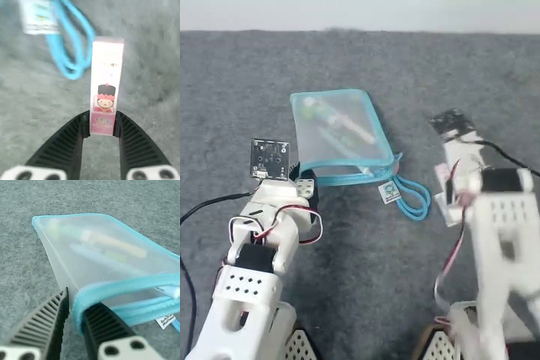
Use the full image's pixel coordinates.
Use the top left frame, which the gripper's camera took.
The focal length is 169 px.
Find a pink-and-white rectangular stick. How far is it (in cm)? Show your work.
Position in the image: (106, 74)
Edge pixels: (90, 84), (118, 87)
Span in the image = √((118 − 90)² + (87 − 84)²) = 28 px
Real span ≈ 1.9 cm
Distance = focal length × real span / span in the image = 169 × 1.9 / 28 = 11.5 cm
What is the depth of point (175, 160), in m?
0.227
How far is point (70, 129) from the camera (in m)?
0.107
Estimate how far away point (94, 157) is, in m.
0.223
